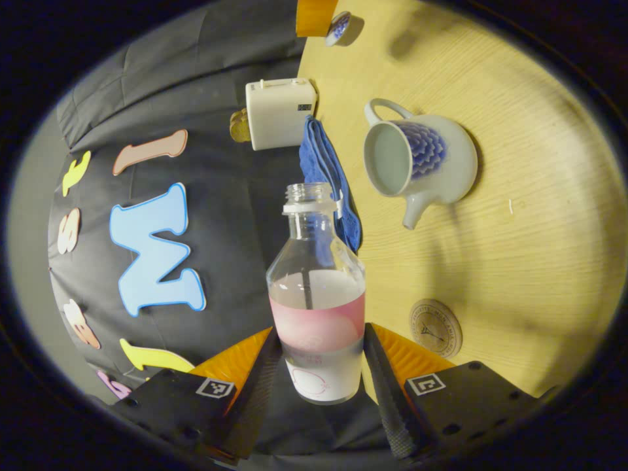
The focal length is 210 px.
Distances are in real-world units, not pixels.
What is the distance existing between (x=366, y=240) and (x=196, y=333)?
474mm

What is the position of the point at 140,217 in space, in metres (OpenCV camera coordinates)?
(-0.463, -0.056, 0.416)

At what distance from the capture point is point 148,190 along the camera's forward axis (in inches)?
16.87

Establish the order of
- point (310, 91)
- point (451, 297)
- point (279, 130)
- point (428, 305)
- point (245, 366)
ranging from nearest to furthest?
point (245, 366) < point (451, 297) < point (428, 305) < point (310, 91) < point (279, 130)

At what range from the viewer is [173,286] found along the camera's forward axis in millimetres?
412

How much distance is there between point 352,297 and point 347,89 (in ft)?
1.10

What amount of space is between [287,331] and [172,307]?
0.47m

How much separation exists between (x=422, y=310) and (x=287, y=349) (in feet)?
0.66

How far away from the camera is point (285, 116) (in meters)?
0.41

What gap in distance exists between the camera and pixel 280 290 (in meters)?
0.10

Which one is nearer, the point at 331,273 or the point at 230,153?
the point at 331,273

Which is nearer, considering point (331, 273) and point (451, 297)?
point (331, 273)

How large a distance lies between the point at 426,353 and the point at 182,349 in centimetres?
57.9

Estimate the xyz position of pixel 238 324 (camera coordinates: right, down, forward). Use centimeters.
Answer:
(-18.0, 23.8, 43.1)

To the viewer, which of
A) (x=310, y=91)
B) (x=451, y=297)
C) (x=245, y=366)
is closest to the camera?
(x=245, y=366)

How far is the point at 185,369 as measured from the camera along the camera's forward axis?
1.207 ft

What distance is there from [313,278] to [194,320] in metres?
0.48

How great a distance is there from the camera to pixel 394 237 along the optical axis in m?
0.27

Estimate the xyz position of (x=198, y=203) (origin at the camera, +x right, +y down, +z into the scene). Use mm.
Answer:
(-286, -92, 456)

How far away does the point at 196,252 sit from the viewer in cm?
43.8

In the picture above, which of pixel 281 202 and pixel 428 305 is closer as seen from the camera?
pixel 428 305

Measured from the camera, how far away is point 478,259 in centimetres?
13.9

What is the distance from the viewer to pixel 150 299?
395 mm
